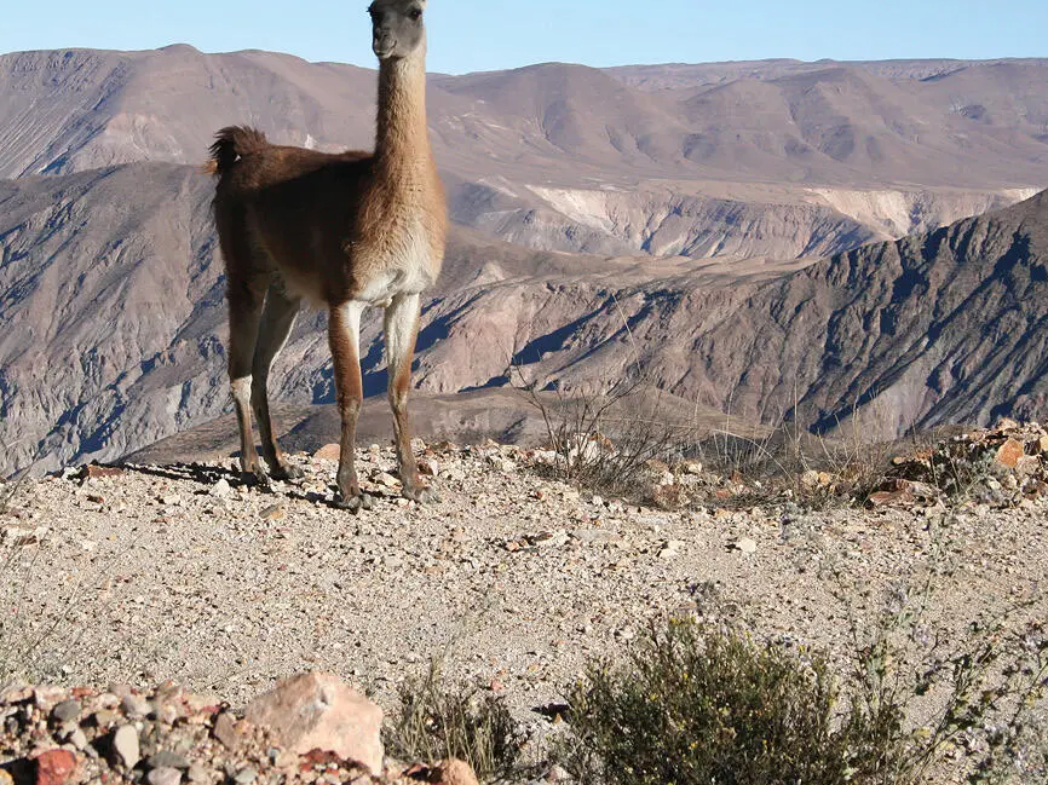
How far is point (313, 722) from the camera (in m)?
4.074
